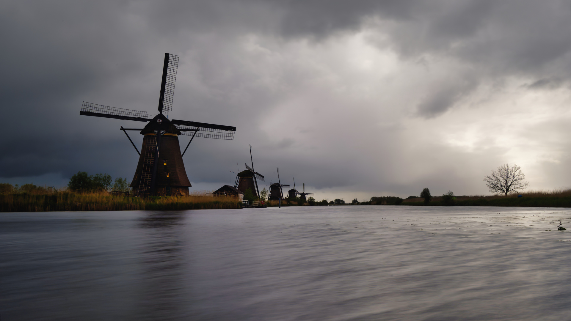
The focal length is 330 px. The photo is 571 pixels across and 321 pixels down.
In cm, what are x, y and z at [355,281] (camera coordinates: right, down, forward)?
(75, 131, 351)

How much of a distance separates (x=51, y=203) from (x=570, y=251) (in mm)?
26678

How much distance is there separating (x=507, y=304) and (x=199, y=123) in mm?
42043

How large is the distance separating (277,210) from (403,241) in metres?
37.9

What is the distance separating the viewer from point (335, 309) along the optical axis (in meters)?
2.54

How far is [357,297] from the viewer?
2871mm

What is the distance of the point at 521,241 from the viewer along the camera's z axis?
6.86 meters

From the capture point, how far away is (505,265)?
14.2 feet

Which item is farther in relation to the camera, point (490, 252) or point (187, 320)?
point (490, 252)

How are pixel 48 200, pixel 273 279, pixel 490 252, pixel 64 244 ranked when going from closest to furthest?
1. pixel 273 279
2. pixel 490 252
3. pixel 64 244
4. pixel 48 200

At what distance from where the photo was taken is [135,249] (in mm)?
6164

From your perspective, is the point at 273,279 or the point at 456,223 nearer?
the point at 273,279

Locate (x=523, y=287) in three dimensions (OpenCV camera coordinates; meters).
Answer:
(2.31, 1.23, 3.16)

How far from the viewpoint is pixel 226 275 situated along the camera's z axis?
154 inches

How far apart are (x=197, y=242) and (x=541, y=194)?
49.3 m

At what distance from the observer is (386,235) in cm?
856

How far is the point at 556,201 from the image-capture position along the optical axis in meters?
37.8

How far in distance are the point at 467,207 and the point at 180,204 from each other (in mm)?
39062

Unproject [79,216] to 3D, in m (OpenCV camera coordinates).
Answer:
(-10.92, 2.96, 17.25)

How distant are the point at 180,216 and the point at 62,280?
15991 mm

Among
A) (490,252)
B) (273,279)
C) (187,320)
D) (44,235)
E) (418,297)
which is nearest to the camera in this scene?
(187,320)

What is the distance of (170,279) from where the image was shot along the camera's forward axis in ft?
12.3

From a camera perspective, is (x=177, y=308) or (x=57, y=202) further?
(x=57, y=202)
